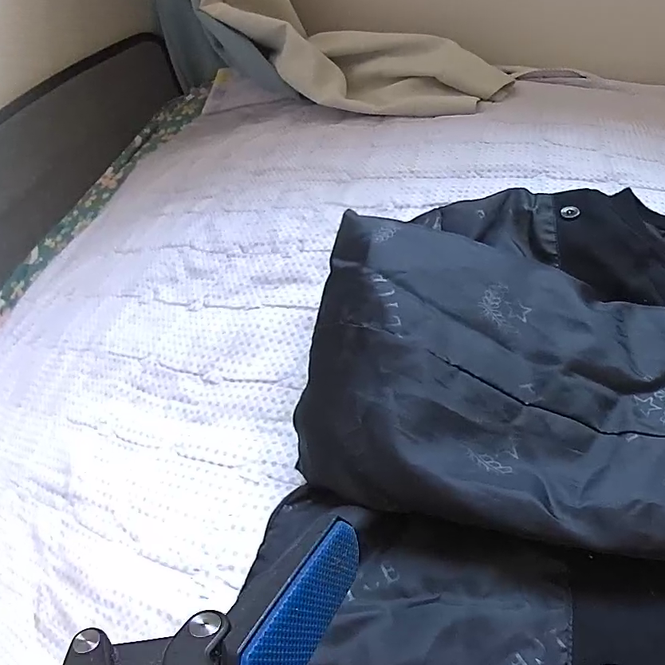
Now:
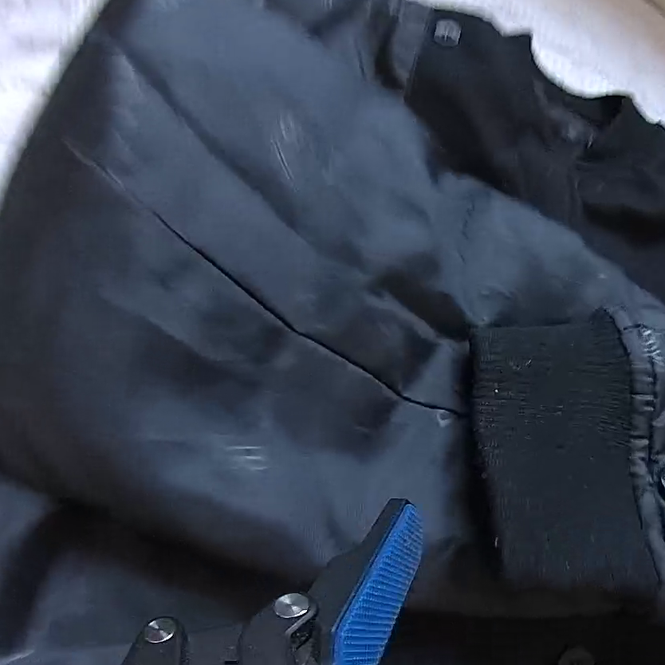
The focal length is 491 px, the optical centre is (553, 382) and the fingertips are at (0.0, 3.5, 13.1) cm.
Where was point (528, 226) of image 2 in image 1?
[664, 318]
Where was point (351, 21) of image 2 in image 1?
[502, 223]
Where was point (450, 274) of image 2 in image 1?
[615, 356]
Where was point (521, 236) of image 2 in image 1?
[661, 325]
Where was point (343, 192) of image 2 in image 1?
[533, 324]
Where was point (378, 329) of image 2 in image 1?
[574, 394]
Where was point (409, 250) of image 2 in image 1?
[583, 347]
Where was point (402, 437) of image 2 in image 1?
[603, 453]
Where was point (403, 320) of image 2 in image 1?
[589, 386]
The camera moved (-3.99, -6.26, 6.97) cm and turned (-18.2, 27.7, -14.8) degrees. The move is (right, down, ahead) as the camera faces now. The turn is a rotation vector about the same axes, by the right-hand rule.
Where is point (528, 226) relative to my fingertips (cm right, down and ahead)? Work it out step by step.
In image 1: (664, 318)
Lens distortion: too large to triangulate
Depth ≈ 19.5 cm
Right of the camera ≈ -1.1 cm
Down from the camera ≈ -6.5 cm
Offset = (right, down, depth) - fingertips = (-1.1, -6.5, 19.5) - (0.0, 3.5, 13.1) = (-1.1, -10.0, 6.4) cm
If I closed now, would that point be between the fingertips? no
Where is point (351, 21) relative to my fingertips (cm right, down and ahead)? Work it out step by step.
In image 1: (502, 223)
Lens distortion: too large to triangulate
Depth ≈ 17.1 cm
Right of the camera ≈ -9.6 cm
Down from the camera ≈ -17.1 cm
Offset = (right, down, depth) - fingertips = (-9.6, -17.1, 17.1) - (0.0, 3.5, 13.1) = (-9.6, -20.6, 4.0) cm
If I closed now, would that point be between the fingertips? no
